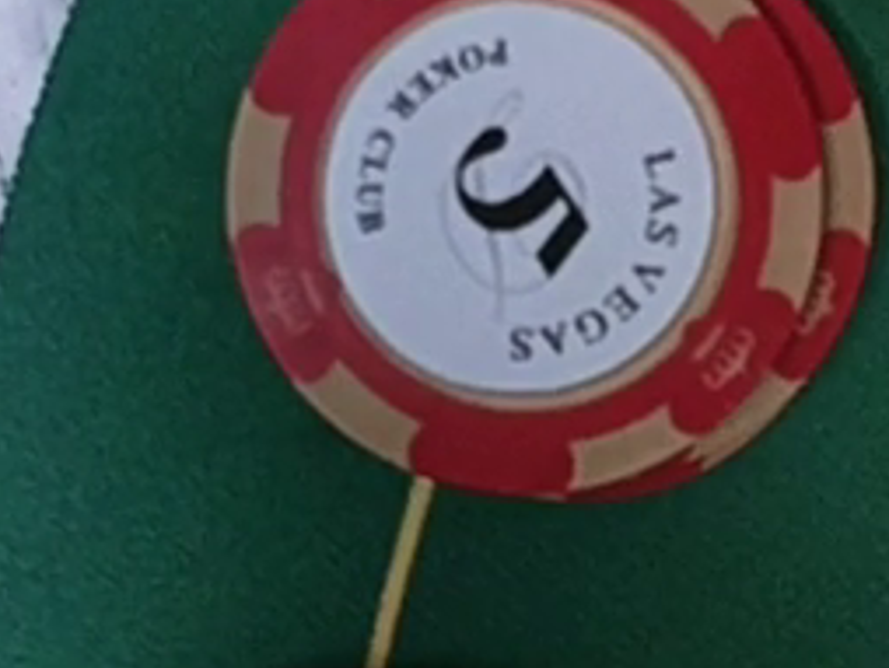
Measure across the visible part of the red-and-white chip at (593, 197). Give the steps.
True size: about 4.0 cm
Endpoints: (229, 197), (820, 197)
Apparent size = 820 - 229 = 591 px
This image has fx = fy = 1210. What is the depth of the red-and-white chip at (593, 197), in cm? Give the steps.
Distance = focal length * true size / apparent size = 1210 * 4.0 / 591 = 8.2 cm
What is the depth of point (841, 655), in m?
0.089
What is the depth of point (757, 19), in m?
0.074
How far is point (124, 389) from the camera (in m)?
0.093
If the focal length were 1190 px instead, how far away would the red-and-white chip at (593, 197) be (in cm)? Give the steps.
Distance = focal length * true size / apparent size = 1190 * 4.0 / 591 = 8.1 cm
